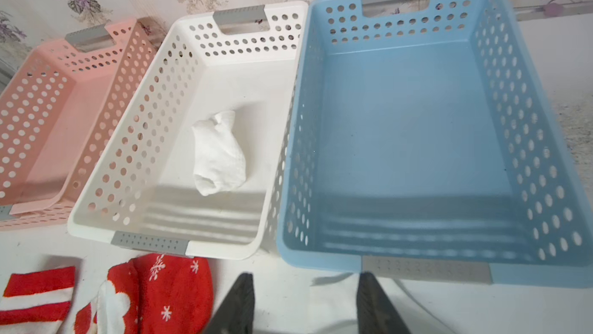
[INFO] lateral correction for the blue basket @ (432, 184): right
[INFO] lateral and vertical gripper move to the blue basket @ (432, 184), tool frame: right by 5 inches and down by 4 inches
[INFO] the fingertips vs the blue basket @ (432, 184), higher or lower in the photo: lower
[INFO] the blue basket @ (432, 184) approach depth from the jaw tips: 7 inches
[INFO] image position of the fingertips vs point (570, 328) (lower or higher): higher
